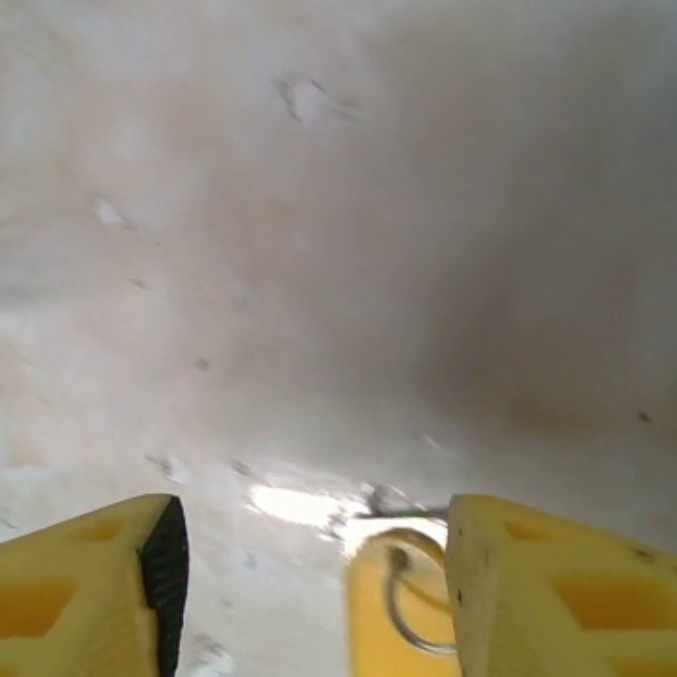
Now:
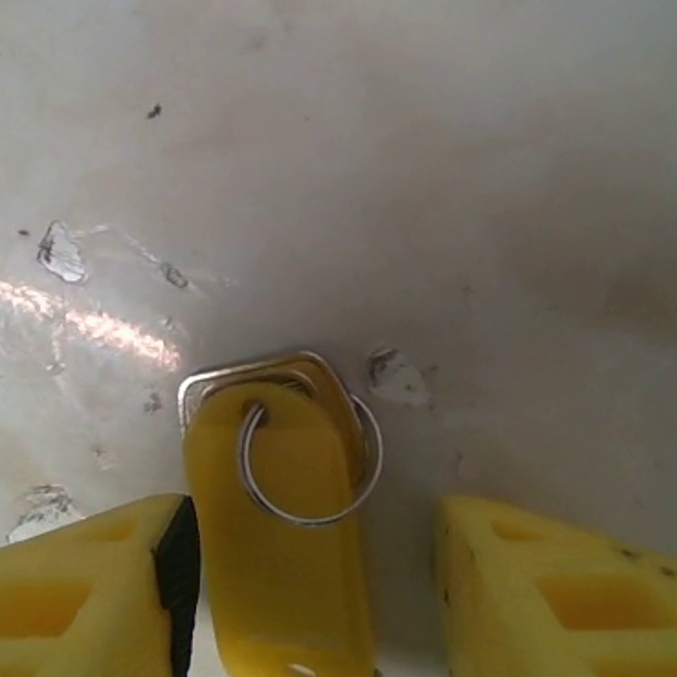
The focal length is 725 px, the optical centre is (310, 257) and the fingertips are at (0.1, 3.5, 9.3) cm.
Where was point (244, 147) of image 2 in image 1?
[255, 375]
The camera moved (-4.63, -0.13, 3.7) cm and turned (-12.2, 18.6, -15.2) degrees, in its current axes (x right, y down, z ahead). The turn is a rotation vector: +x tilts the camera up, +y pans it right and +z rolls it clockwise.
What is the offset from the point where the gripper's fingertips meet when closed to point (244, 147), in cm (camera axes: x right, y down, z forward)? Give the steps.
In image 1: (255, 375)
Lens distortion: small
Without the rotation = (255, 375) rotated by (12.2, -18.6, 15.2) degrees = (-4, 170)
Disparity in x = -4 - 244 = -248 px
Pixels from centre = -4 - 310 = -314 px
Depth = (focal length * move right - pixels from centre * move ahead) / disparity = (725 * (-4.63) - (-314) * 3.7) / (-248) = (-3356.75 - (-1161.8)) / (-248) = -2194.95 / (-248) = 8.9 cm
Right of the camera = (x - centre x) * depth / focal length = (244 - 310) * 8.9 / 725 = -0.8 cm
Down from the camera = (y - centre y) * depth / focal length = (147 - 257) * 8.9 / 725 = -1.4 cm
From the fingertips = (right, down, depth) - fingertips = (-0.8, -1.4, 8.9) - (0.1, 3.5, 9.3) = (-0.9, -4.9, -0.4) cm
Would closing now pinch that exact spot? no
